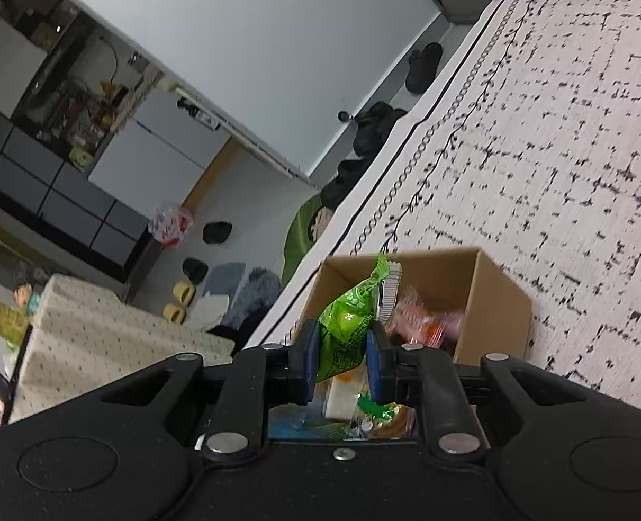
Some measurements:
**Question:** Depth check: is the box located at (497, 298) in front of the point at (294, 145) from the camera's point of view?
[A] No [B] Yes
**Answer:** B

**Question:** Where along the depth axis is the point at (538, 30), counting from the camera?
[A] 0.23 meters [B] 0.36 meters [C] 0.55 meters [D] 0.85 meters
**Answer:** B

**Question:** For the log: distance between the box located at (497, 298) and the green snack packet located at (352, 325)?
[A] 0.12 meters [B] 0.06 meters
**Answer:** A

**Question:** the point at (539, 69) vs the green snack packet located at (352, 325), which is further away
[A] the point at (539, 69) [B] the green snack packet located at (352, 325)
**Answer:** A

